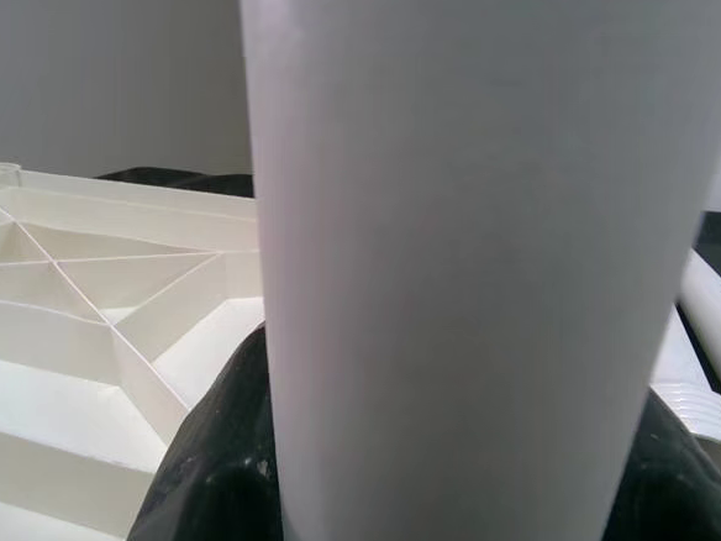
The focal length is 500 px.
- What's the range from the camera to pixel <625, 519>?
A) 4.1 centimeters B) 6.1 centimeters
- B
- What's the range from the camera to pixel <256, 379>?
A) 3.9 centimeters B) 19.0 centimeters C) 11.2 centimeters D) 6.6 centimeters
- D
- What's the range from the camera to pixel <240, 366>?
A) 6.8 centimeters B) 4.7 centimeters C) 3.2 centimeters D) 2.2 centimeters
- A
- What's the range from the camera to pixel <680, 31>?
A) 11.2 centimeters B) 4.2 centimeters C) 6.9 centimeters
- B
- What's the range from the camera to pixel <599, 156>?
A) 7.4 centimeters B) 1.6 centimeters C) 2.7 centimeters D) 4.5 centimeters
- D
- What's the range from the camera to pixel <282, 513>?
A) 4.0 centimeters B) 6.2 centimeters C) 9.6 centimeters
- B
